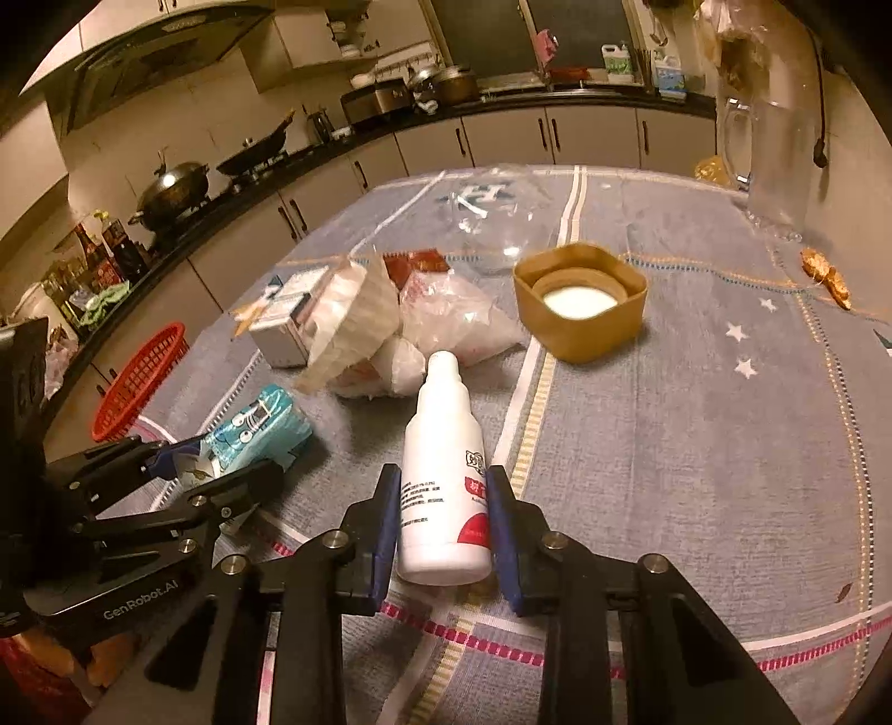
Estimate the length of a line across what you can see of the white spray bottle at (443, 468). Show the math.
Real size ≈ 2.8 cm
Edge pixels: (402, 466), (484, 470)
Size in the image = √((484 − 402)² + (470 − 466)²) = 82 px
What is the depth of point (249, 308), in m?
0.318
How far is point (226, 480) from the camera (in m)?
0.125
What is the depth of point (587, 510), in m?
0.119
